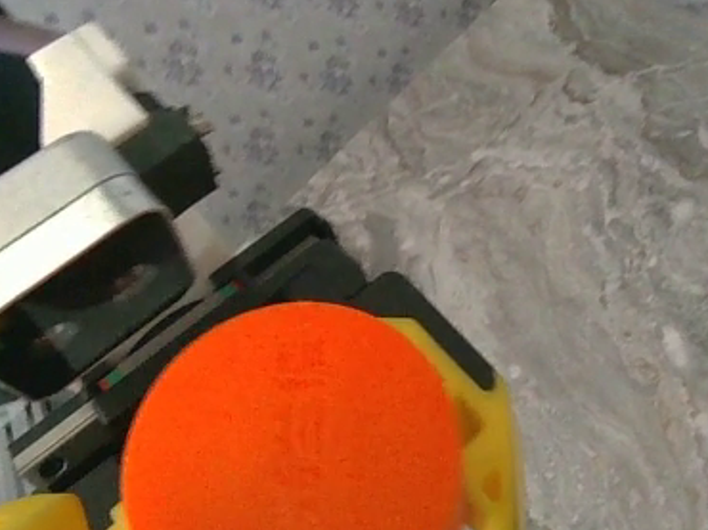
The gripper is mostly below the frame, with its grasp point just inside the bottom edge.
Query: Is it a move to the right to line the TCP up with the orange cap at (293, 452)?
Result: No
